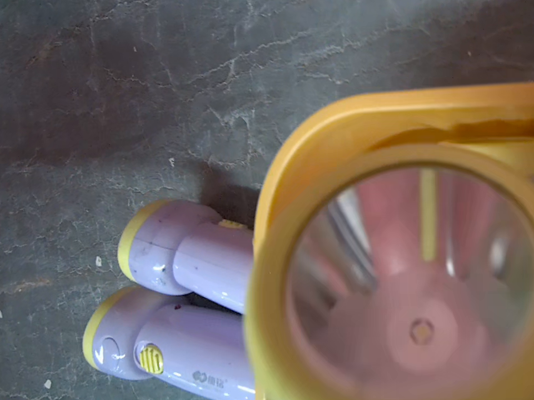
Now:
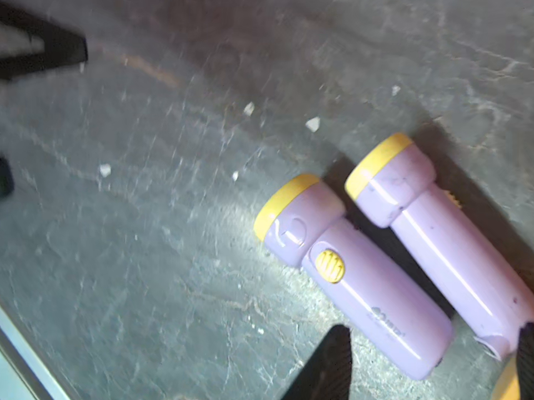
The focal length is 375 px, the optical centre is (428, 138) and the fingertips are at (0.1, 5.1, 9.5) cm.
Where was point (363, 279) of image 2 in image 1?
[180, 353]
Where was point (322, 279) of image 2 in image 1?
[156, 375]
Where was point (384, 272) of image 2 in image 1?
[201, 334]
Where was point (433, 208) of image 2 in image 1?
[195, 248]
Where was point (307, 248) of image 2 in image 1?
[132, 357]
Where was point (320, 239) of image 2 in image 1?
[138, 340]
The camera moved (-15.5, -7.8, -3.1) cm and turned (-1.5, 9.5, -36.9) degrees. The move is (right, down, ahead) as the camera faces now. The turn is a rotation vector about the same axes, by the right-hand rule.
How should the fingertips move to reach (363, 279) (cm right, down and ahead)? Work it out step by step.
Match in image 1: (180, 353)
Lens distortion: small
With the camera's turn undone = (180, 353) rotated by (1.5, -9.5, 36.9) degrees = (-10, 133)
Parallax in x = -10 − 363 = -373 px
Pixels from centre = -10 − 428 = -438 px
Depth = (focal length × move right − pixels from centre × move ahead) / parallax = (375 × (-15.5) − (-438) × (-3.1)) / (-373) = (-5812.5 − 1357.8) / (-373) = -7170.3 / (-373) = 19.2 cm
Right of the camera ≈ -3.3 cm
Down from the camera ≈ 6.7 cm
Offset = (right, down, depth) − fingertips = (-3.3, 6.7, 19.2) − (0.1, 5.1, 9.5) = (-3.4, 1.6, 9.7) cm
Would closing now pinch that exact spot? no
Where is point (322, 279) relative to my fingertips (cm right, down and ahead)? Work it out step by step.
Match in image 1: (156, 375)
Lens distortion: small
With the camera's turn undone = (156, 375) rotated by (1.5, -9.5, 36.9) degrees = (-54, 137)
Parallax in x = -54 − 322 = -376 px
Pixels from centre = -54 − 428 = -482 px
Depth = (focal length × move right − pixels from centre × move ahead) / parallax = (375 × (-15.5) − (-482) × (-3.1)) / (-376) = (-5812.5 − 1494.2) / (-376) = -7306.7 / (-376) = 19.4 cm
Right of the camera ≈ -5.5 cm
Down from the camera ≈ 6.8 cm
Offset = (right, down, depth) − fingertips = (-5.5, 6.8, 19.4) − (0.1, 5.1, 9.5) = (-5.6, 1.7, 9.9) cm
Would closing now pinch that exact spot? no
